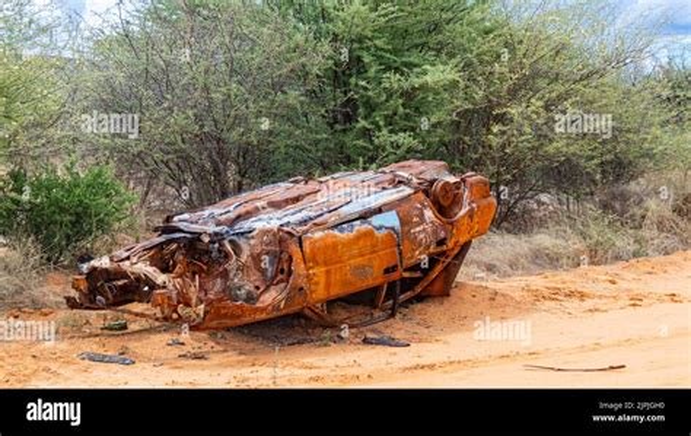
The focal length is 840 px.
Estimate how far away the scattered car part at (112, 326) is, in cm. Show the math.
Edge pixels: (100, 327), (128, 325)
Real size: about 29.8 cm
Size in the image = sqrt((128 - 100)^2 + (327 - 325)^2) = 28 px
Depth = focal length * real size / size in the image = 840 * 29.8 / 28 = 894.0 cm
